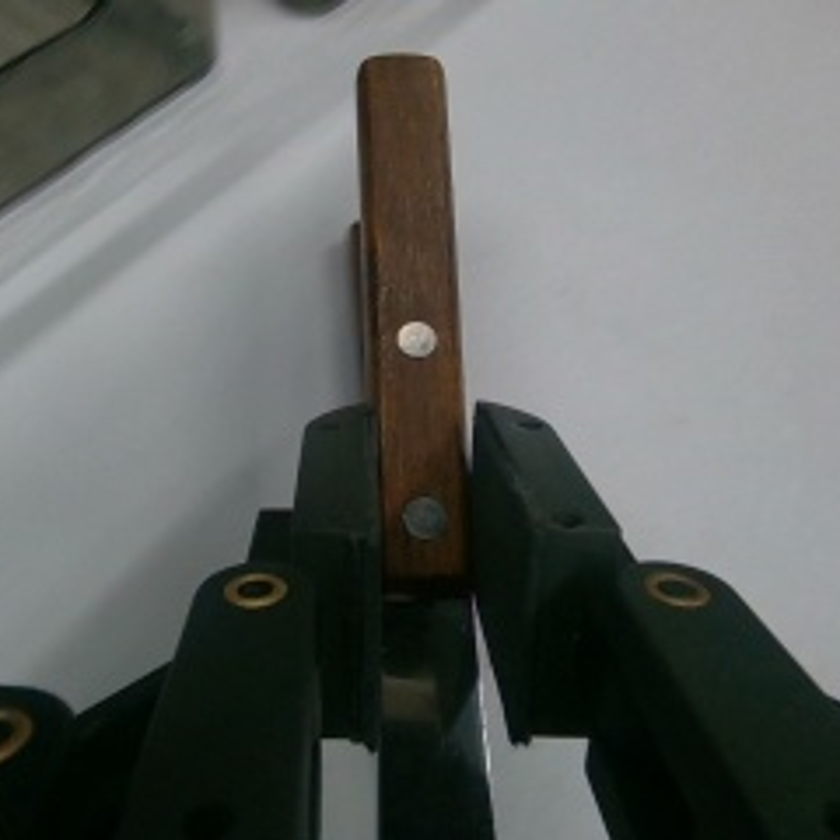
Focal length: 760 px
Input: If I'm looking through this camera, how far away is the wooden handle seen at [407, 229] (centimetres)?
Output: Approximately 9.8 centimetres.
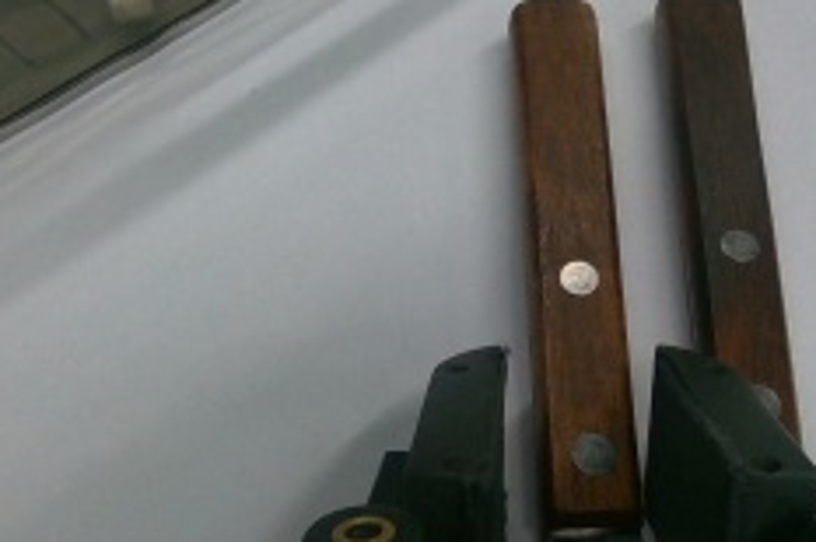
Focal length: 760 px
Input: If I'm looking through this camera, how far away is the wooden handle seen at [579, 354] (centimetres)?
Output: Approximately 9.4 centimetres.
